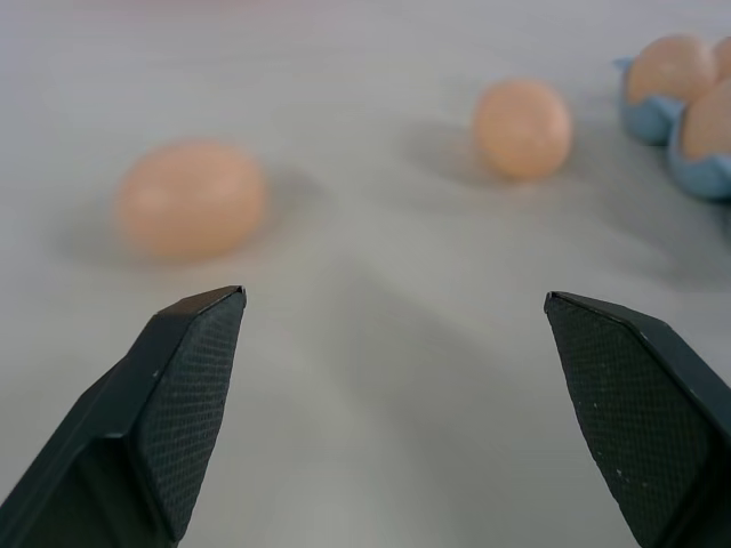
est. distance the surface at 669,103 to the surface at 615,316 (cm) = 19.9
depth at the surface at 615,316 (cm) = 7.9
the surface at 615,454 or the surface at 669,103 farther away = surface at 669,103
